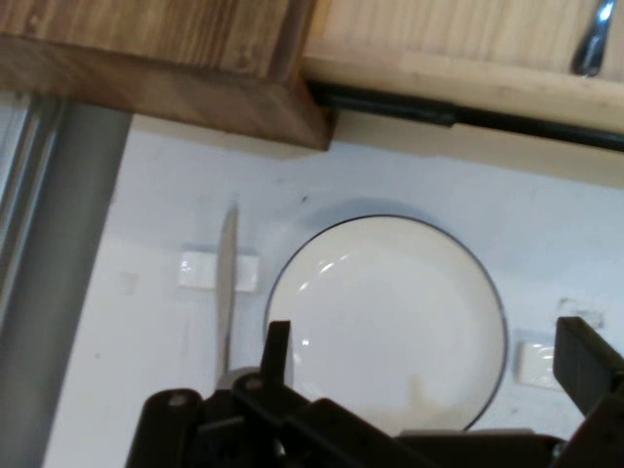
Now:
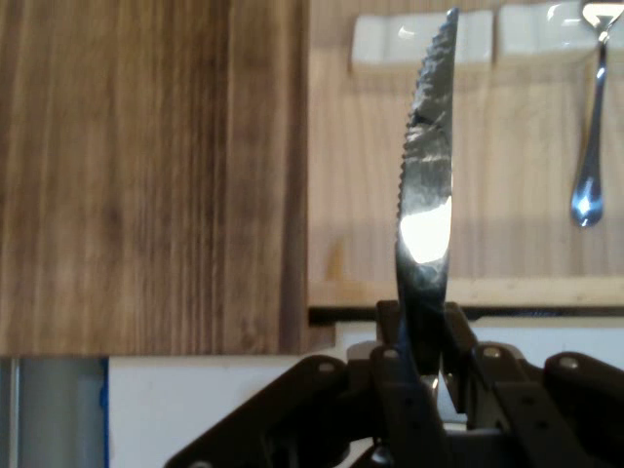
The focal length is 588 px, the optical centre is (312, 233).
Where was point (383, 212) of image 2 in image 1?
[402, 31]
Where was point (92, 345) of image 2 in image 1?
[114, 44]
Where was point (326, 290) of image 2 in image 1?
[322, 44]
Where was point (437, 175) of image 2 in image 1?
out of view
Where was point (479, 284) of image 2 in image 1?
[457, 61]
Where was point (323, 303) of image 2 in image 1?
[316, 54]
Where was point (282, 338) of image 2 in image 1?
[271, 67]
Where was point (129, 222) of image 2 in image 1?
out of view
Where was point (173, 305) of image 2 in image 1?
[188, 23]
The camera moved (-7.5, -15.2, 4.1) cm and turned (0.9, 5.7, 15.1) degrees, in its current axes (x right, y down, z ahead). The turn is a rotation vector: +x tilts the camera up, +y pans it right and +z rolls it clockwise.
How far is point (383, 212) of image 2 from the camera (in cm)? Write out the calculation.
In image 1: (402, 31)
Lens distortion: small
Without the rotation = (402, 31) rotated by (-0.9, -5.7, -15.1) degrees = (289, 34)
Disparity in y = 34 - 212 = -178 px
Pixels from centre = 34 - 233 = -199 px
Depth = (focal length * move down - pixels from centre * move ahead) / disparity = (588 * (-15.2) - (-199) * 4.1) / (-178) = (-8937.6 - (-815.9)) / (-178) = -8121.7 / (-178) = 45.6 cm
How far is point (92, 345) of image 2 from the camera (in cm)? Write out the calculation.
In image 1: (114, 44)
Lens distortion: small
Without the rotation = (114, 44) rotated by (-0.9, -5.7, -15.1) degrees = (4, 114)
Disparity in y = 114 - 345 = -231 px
Pixels from centre = 114 - 233 = -119 px
Depth = (focal length * move down - pixels from centre * move ahead) / disparity = (588 * (-15.2) - (-119) * 4.1) / (-231) = (-8937.6 - (-487.9)) / (-231) = -8449.7 / (-231) = 36.6 cm
